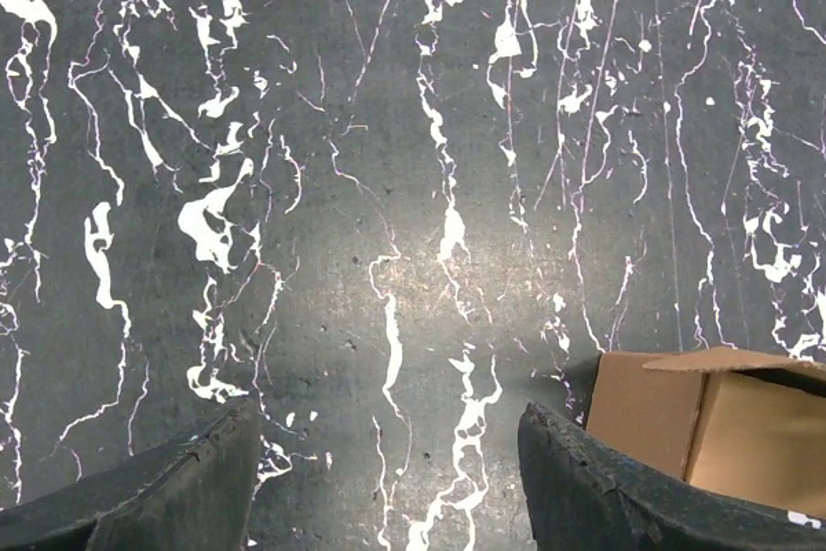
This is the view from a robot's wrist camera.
How far would the fingers have to move in a straight line to touch the box near [782, 433], in inches? Digits only.
7.0
